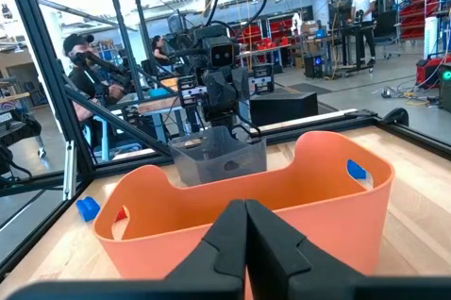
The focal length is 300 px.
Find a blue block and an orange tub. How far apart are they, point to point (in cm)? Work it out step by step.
Blue block: at (89, 208), depth ~ 55.9 cm
Orange tub: at (310, 191), depth ~ 41.0 cm
Gap in the image plane ~ 36.8 cm
Depth gap = 55.9 - 41.0 = 14.9 cm
Total distance = sqrt(gap in the image plane**2 + depth gap**2) = sqrt(36.8**2 + 14.9**2) = 39.7 cm
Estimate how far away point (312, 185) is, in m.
0.405
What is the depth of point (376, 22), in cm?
513.2
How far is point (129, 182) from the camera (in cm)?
37.4
